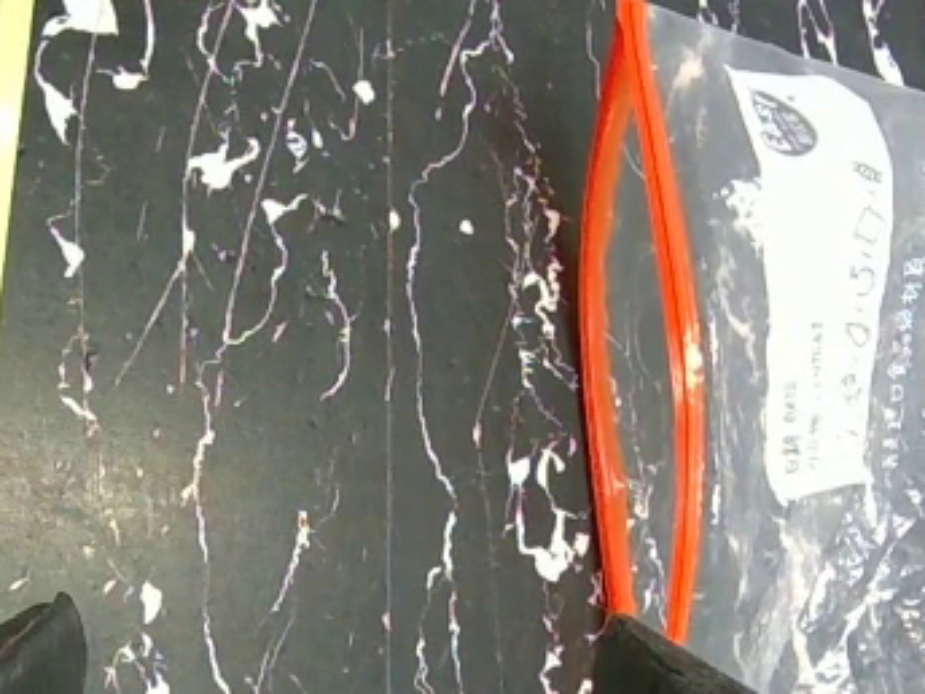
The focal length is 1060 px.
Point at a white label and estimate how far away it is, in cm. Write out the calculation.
Position in the image: (826, 173)
Opposite edges: (806, 77), (845, 484)
Size in the image = sqrt((845 - 806)**2 + (484 - 77)**2) = 409 px
Real size ~ 12.9 cm
Depth = focal length * real size / size in the image = 1060 * 12.9 / 409 = 33.4 cm
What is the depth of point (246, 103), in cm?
27.1
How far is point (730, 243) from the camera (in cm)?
30.8
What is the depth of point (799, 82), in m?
0.329
